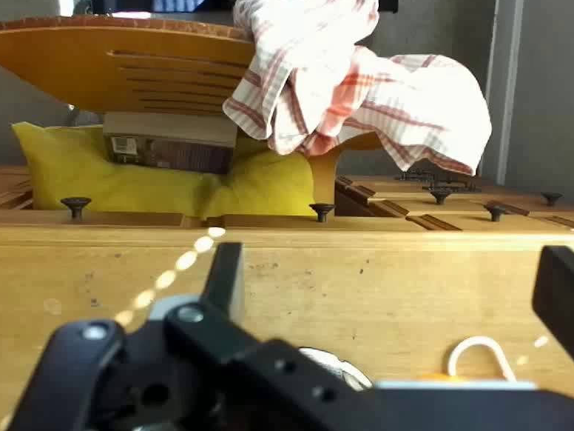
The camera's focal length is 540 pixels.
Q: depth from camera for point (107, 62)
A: 49 cm
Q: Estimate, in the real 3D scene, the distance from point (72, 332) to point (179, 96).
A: 51 cm
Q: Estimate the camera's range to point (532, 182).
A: 116 cm
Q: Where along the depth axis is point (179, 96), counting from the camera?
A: 59 cm
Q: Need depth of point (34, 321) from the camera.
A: 50 cm
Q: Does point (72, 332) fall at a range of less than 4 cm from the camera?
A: nope
